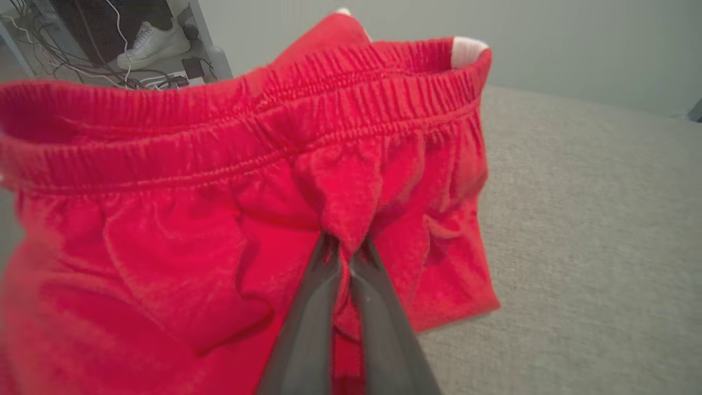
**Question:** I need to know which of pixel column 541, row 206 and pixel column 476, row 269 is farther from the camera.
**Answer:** Pixel column 541, row 206

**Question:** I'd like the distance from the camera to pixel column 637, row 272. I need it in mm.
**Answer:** 123 millimeters

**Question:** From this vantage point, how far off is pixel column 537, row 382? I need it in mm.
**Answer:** 97 millimeters

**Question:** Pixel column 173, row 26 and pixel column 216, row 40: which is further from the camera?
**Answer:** Pixel column 173, row 26

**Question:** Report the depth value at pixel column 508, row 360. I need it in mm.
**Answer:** 102 millimeters

